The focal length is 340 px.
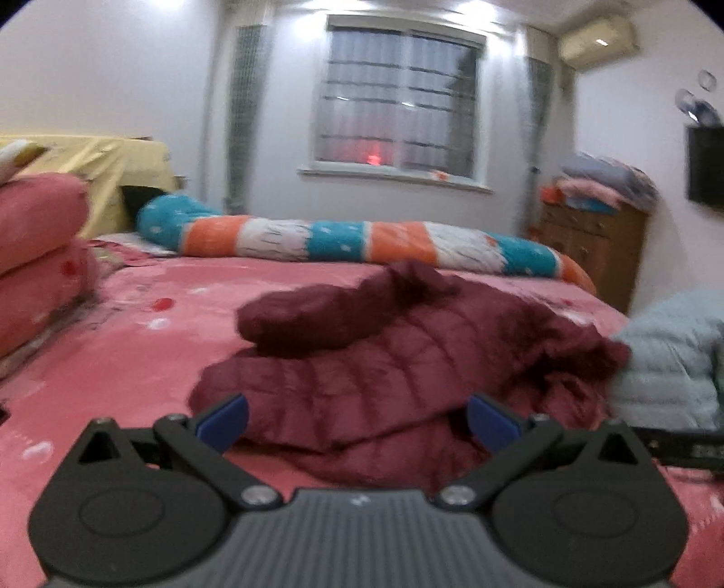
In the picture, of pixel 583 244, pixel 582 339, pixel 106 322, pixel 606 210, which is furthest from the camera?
pixel 583 244

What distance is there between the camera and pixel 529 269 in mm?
1154

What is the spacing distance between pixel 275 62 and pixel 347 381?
2759 millimetres

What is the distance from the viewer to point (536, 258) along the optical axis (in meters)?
1.151

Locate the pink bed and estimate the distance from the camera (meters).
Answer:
(118,353), 0.488 meters

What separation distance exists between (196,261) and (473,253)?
0.975 metres

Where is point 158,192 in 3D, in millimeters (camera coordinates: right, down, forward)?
(-948, -581, 1295)

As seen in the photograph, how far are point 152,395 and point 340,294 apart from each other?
303 mm

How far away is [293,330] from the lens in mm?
431

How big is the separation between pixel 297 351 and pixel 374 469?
0.670 feet

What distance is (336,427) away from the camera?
32.9 centimetres

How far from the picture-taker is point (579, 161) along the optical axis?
1.548 meters

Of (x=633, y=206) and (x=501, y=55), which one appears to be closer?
(x=633, y=206)

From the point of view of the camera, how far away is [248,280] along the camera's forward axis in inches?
35.17

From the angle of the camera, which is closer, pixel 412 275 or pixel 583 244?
pixel 412 275

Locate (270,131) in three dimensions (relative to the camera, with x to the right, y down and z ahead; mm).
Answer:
(-707, -1440, 2278)

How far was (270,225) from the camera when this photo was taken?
117.9cm

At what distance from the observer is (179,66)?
1.603m
